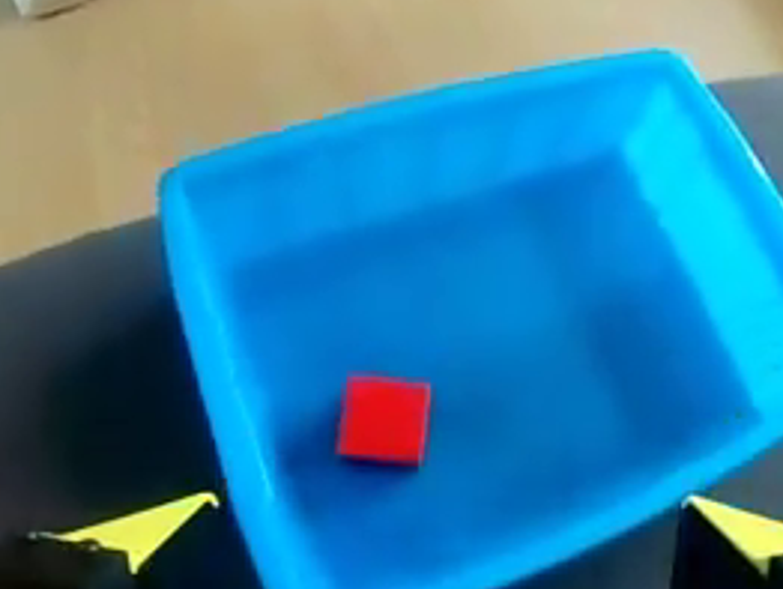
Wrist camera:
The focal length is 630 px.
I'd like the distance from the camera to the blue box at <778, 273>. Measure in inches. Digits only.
9.2
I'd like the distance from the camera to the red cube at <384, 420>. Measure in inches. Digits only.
8.5
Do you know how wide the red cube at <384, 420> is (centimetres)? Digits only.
3.0
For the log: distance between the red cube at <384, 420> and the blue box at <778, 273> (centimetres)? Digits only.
16.7
